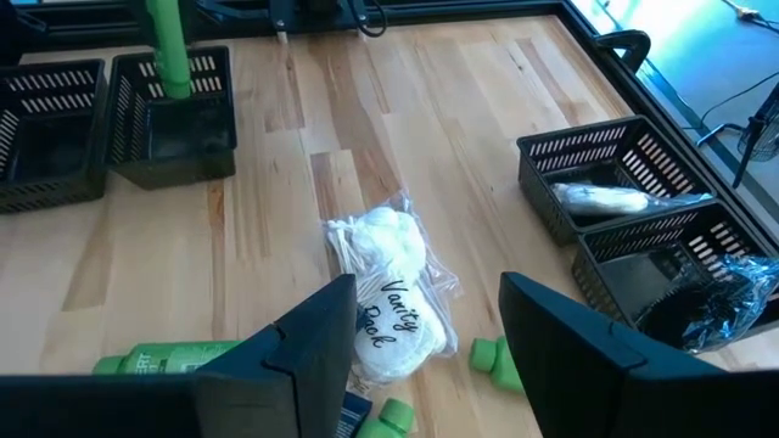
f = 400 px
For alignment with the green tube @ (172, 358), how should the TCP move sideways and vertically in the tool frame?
Left 168 mm; down 131 mm.
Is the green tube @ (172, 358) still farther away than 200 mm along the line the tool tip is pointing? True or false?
False.
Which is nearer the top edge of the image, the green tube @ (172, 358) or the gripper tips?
The gripper tips.
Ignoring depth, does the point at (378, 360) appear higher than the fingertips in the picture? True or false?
False.
